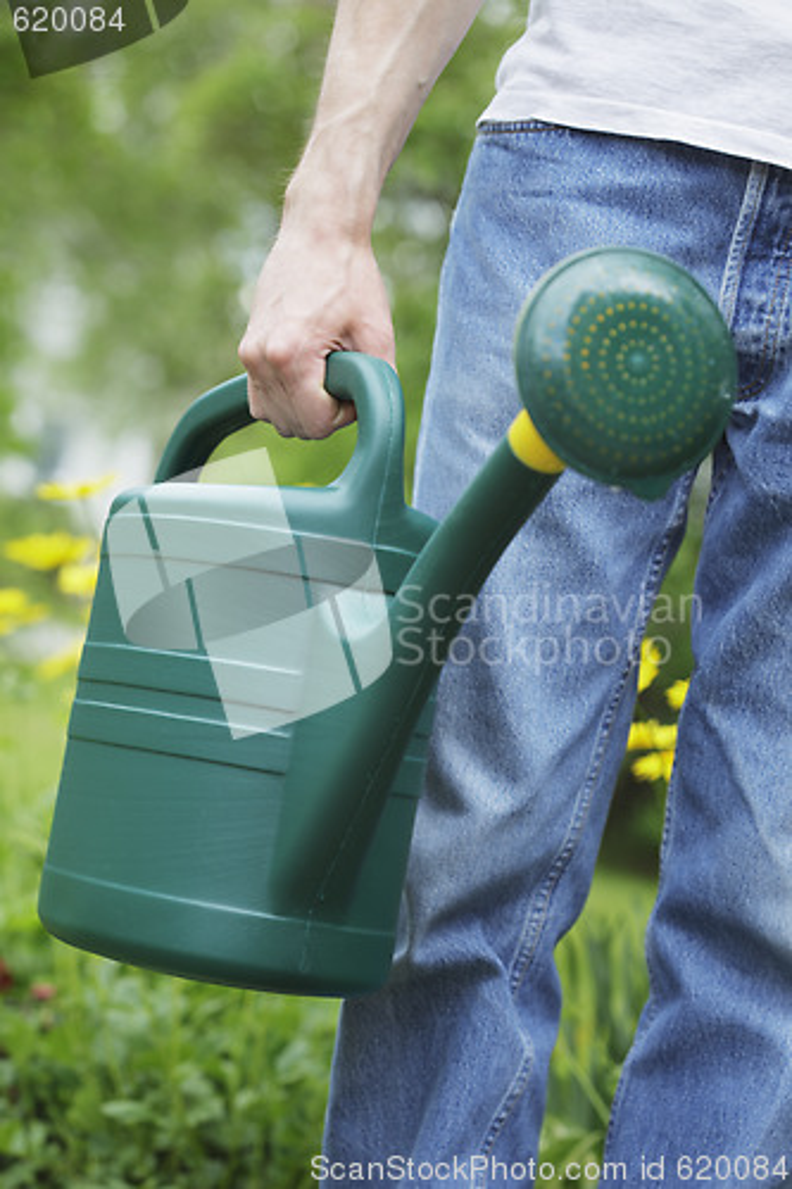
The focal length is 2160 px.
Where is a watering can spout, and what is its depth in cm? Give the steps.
Position in the image: (581, 417)
Opposite edges: (277, 883), (681, 269)
Span in pixels = √((681 - 277)² + (883 - 269)²) = 735 px
True span ≈ 34.7 cm
Distance = focal length · true span / span in pixels = 2160 · 34.7 / 735 = 102.0 cm
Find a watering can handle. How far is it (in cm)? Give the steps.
Position in the image: (341, 384)
Opposite edges: (174, 429), (403, 433)
Span in pixels = √((403 - 174)² + (433 - 429)²) = 229 px
True span ≈ 12.7 cm
Distance = focal length · true span / span in pixels = 2160 · 12.7 / 229 = 119.8 cm
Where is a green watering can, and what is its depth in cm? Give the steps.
Position in the image: (324, 640)
Opposite edges: (82, 940), (652, 255)
Span in pixels = √((652 - 82)² + (940 - 255)²) = 891 px
True span ≈ 48.4 cm
Distance = focal length · true span / span in pixels = 2160 · 48.4 / 891 = 117.3 cm
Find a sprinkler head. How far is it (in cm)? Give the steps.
Position in the image: (626, 367)
Opposite edges: (581, 253), (669, 483)
Span in pixels = √((669 - 581)² + (483 - 253)²) = 246 px
True span ≈ 11.6 cm
Distance = focal length · true span / span in pixels = 2160 · 11.6 / 246 = 101.9 cm
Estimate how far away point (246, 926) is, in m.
1.17
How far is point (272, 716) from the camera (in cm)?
117.4
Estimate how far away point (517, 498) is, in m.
1.07
